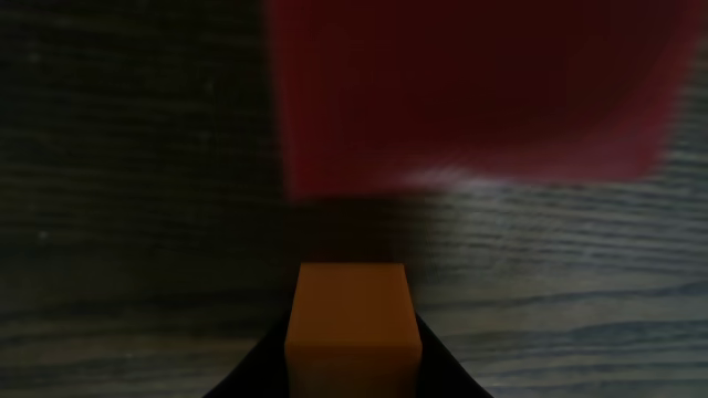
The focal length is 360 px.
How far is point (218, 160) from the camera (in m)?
0.078
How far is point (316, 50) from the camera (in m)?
0.069
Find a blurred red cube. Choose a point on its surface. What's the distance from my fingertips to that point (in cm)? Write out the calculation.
Where the fingertips would meet: pixel (347, 331), depth ≈ 9.7 cm
Blurred red cube: pixel (476, 93), depth ≈ 7.3 cm
Forward = object depth - fingertip depth = 7.3 - 9.7 = -2.4 cm
Right of the fingertips ≈ 2.6 cm
Down from the fingertips ≈ -5.7 cm
Distance = √(forward² + right² + down²) = √((-2.4)² + 2.6² + (-5.7)²) = 6.7 cm
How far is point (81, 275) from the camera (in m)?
0.091
